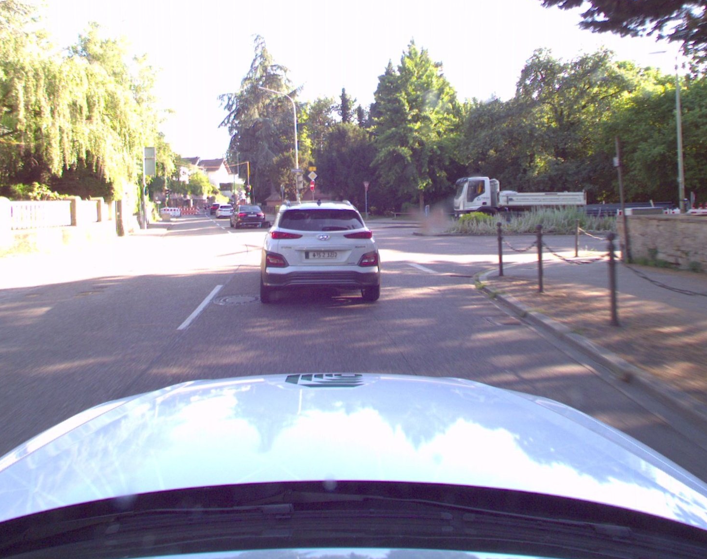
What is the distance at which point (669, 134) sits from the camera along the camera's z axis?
26841mm

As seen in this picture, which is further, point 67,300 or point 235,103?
point 235,103

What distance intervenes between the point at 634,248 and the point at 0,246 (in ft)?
53.6

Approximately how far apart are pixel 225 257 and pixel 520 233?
13712 millimetres

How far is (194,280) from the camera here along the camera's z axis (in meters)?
8.92

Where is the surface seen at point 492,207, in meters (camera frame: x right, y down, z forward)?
(7.07, -3.73, 24.60)

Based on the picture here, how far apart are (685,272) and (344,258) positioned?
6607 millimetres

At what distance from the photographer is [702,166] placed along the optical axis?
27.1 meters

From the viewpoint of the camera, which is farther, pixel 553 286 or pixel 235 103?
pixel 235 103

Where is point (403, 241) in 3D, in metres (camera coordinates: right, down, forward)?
(1.84, -1.45, 18.06)

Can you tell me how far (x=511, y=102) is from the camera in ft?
115

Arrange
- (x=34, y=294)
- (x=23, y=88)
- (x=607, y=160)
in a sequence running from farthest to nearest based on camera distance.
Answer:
(x=607, y=160)
(x=23, y=88)
(x=34, y=294)

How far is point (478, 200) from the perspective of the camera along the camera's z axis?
81.1ft

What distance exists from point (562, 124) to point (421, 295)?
109 feet

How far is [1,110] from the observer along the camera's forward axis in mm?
14007

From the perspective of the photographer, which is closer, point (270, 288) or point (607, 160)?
point (270, 288)

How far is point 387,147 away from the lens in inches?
1663

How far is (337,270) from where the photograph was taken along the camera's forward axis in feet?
21.3

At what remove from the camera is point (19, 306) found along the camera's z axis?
6821 mm

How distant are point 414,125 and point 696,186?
740 inches

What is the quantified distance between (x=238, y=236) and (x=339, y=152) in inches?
927

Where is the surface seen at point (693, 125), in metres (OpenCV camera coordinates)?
(18.45, -8.39, 26.12)

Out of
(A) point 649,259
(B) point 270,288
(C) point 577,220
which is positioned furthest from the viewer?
(C) point 577,220
